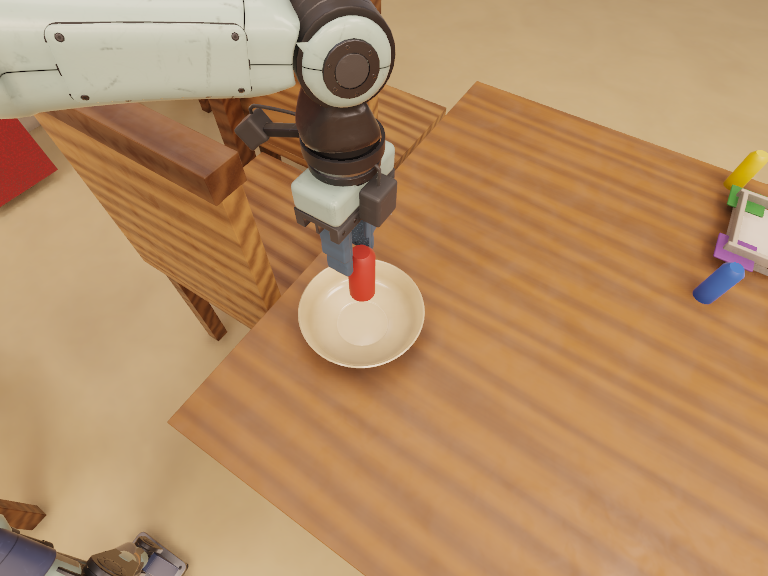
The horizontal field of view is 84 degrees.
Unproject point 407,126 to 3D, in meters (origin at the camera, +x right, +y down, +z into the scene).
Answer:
(0.074, -0.511, 1.358)

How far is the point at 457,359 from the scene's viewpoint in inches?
24.64

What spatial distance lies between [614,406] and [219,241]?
0.633m

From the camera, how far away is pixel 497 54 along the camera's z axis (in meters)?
2.451

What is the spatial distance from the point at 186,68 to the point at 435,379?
0.482 metres

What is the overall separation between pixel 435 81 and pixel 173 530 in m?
2.256

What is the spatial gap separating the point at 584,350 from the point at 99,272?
65.36 inches

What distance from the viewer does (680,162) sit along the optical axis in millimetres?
868

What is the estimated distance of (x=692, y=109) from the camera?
7.211ft

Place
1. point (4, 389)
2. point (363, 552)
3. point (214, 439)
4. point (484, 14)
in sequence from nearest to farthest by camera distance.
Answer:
point (363, 552)
point (214, 439)
point (4, 389)
point (484, 14)

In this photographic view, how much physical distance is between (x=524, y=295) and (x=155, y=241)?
2.427ft

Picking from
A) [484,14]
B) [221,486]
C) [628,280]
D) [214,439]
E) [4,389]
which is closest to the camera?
[214,439]

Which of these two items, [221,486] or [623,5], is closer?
[221,486]

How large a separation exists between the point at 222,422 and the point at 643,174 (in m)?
0.876

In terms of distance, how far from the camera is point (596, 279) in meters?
0.708

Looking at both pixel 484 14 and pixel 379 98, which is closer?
pixel 379 98

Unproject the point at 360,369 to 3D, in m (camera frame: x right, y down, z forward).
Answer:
(-0.034, 0.117, 0.615)

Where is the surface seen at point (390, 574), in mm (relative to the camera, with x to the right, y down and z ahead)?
(7, 322, 483)

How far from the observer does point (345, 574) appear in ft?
3.598

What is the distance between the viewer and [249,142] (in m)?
0.379

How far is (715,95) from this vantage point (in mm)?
2268

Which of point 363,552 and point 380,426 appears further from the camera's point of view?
point 380,426

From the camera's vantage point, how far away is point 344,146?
1.050 feet
